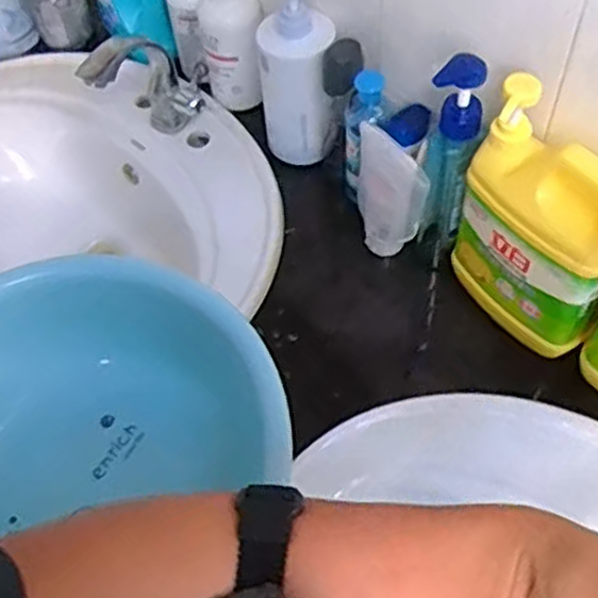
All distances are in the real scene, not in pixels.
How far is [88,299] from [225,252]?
0.196m

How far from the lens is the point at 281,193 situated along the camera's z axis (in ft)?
2.766

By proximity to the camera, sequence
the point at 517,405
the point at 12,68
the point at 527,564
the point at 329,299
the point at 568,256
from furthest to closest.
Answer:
the point at 12,68 > the point at 329,299 > the point at 517,405 > the point at 568,256 > the point at 527,564

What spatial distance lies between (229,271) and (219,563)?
0.501 metres

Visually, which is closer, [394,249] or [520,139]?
[520,139]

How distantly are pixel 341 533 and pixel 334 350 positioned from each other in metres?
0.447

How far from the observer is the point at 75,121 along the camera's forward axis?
97.3cm

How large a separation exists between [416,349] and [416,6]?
1.081 ft

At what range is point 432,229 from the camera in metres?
0.785

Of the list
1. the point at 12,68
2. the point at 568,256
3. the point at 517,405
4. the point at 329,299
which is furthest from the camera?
the point at 12,68

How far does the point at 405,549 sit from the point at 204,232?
565 mm

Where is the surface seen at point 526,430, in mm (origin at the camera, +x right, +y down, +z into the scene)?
(192, 110, 646)

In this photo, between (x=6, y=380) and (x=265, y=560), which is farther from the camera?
(x=6, y=380)

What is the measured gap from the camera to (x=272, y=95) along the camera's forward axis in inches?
31.51

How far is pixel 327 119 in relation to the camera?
797 millimetres

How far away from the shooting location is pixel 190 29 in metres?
0.877

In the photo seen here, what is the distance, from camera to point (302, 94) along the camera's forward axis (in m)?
0.781

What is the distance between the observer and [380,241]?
0.781 meters

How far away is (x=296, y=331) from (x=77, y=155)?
0.429 m

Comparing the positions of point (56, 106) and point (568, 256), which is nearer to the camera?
point (568, 256)

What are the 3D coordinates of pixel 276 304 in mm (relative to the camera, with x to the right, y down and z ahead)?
(-24, 5, 772)

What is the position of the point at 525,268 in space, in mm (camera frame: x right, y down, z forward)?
(192, -27, 638)

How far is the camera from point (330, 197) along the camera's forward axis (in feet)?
2.814
